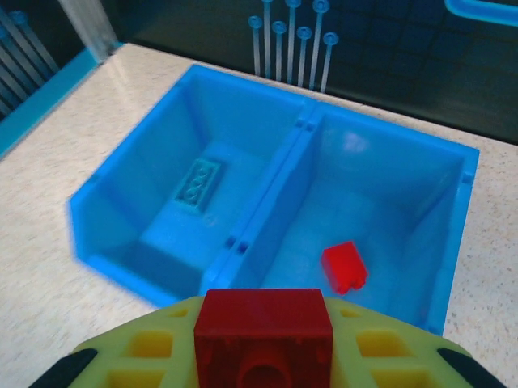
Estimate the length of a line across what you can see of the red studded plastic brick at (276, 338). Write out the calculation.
Real span ≈ 2.8 cm
Opposite edges: (194, 338), (332, 338)
Span in the image = 332 - 194 = 138 px
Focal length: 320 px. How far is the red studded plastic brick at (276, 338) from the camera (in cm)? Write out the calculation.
Distance from the camera = focal length × real span / span in the image = 320 × 2.8 / 138 = 6.5 cm
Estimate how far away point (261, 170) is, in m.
0.408
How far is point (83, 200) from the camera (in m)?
0.275
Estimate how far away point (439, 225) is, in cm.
27.0
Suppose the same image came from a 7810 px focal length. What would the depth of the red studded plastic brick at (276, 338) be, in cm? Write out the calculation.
Distance from the camera = focal length × real span / span in the image = 7810 × 2.8 / 138 = 158.5 cm
